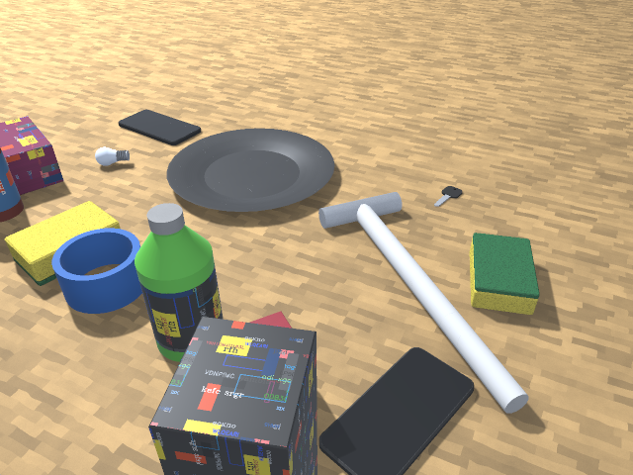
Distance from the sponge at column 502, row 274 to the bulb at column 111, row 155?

about 597 millimeters

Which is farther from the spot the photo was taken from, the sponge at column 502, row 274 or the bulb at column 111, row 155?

the bulb

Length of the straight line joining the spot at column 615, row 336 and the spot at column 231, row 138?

about 618 millimeters

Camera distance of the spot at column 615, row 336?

about 548 millimeters

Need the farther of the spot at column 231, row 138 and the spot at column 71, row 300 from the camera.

the spot at column 231, row 138

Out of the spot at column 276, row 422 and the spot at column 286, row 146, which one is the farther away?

the spot at column 286, row 146

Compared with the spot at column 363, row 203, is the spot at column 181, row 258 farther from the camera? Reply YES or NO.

NO

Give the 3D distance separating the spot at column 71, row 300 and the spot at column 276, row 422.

about 395 millimeters

